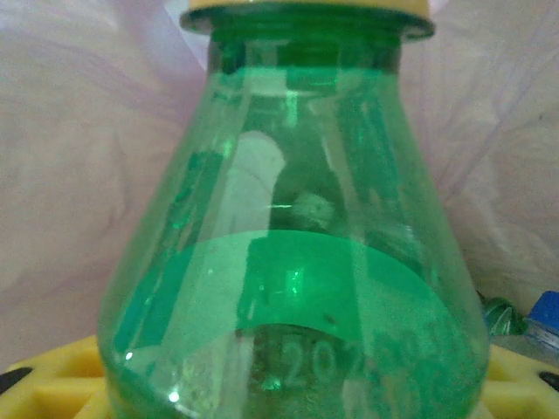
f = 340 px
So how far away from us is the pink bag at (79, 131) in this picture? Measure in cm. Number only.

10.6

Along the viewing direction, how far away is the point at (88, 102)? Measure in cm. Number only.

10.1

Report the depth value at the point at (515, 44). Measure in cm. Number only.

10.1

